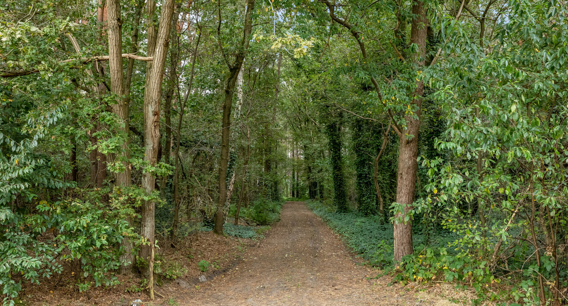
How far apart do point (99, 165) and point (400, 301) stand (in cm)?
741

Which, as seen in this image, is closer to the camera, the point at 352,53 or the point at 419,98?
the point at 419,98

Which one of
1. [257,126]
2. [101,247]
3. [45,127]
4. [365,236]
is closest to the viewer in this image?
[45,127]

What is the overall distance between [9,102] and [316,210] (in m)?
22.8

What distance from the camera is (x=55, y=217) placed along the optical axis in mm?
5043

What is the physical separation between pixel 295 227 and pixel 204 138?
26.7 feet

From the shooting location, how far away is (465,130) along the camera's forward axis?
4219 millimetres

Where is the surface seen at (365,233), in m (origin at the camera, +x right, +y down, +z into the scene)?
(3.23, 3.22, 12.80)

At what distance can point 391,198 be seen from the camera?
13898 mm

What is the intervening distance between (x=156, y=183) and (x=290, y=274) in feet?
17.8

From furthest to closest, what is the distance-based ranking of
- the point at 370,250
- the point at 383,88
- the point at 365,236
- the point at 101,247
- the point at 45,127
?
the point at 365,236 > the point at 370,250 > the point at 383,88 > the point at 101,247 > the point at 45,127

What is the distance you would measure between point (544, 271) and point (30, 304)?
332 inches

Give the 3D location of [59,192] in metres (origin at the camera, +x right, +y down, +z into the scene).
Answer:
(-3.90, 0.68, 5.60)

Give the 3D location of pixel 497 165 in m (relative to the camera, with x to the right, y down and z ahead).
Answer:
(3.32, 0.19, 5.01)

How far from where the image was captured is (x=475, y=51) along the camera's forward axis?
4438mm

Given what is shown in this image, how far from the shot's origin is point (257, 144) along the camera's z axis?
2005 cm

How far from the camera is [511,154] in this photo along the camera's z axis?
391 centimetres

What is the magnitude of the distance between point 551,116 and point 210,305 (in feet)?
22.5

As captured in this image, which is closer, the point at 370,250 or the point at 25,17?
the point at 25,17

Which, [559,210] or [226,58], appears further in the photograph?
[226,58]

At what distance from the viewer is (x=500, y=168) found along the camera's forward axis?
4.95 m

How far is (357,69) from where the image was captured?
7664mm

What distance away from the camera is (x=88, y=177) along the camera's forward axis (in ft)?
36.2
